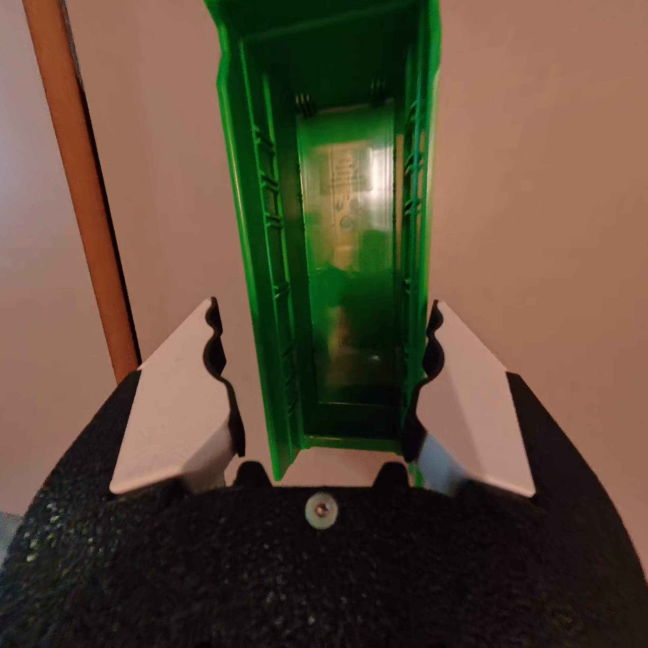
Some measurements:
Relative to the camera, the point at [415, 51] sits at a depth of 146 mm.
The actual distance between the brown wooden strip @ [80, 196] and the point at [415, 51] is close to 300 mm.
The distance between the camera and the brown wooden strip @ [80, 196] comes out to 256 mm.
